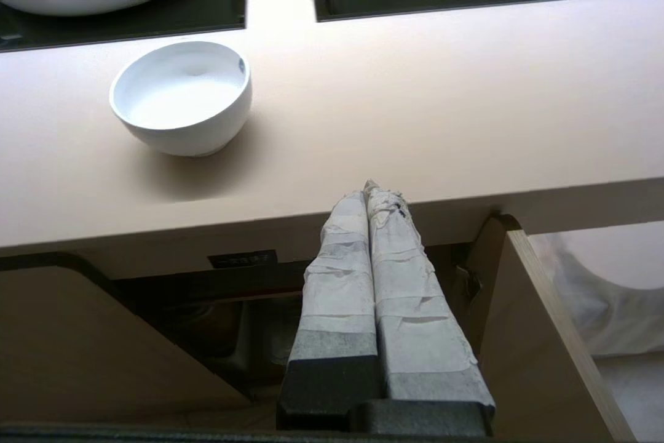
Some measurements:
The width of the small round white ceramic bowl at pixel [181, 94] is 11.5cm.
